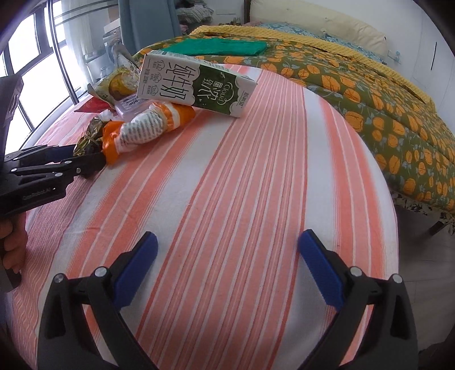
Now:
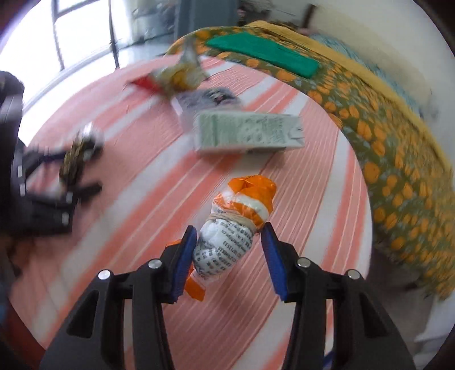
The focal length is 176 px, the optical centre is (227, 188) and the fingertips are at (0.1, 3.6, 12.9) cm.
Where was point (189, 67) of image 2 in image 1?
[125, 71]
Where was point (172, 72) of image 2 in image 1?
[108, 80]
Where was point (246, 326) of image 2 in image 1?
[265, 315]
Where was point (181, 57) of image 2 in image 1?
[116, 65]
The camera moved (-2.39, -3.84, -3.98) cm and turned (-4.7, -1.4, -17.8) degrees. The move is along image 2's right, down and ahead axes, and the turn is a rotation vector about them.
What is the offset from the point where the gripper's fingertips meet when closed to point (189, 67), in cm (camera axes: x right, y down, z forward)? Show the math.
Same point in image 1: (125, 71)
Lens distortion: too large to triangulate
Depth ≈ 18.7 cm
Right of the camera ≈ -5.1 cm
Down from the camera ≈ -15.9 cm
From the fingertips = (right, down, depth) - fingertips = (-5.1, -15.9, 18.7) - (0.1, 3.6, 12.9) = (-5.2, -19.5, 5.8) cm
Between the fingers? no
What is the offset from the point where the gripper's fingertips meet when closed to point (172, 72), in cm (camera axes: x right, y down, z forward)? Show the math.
Same point in image 1: (108, 80)
Lens distortion: too large to triangulate
Depth ≈ 17.9 cm
Right of the camera ≈ -7.1 cm
Down from the camera ≈ -14.7 cm
From the fingertips = (right, down, depth) - fingertips = (-7.1, -14.7, 17.9) - (0.1, 3.6, 12.9) = (-7.2, -18.3, 5.0) cm
Between the fingers? no
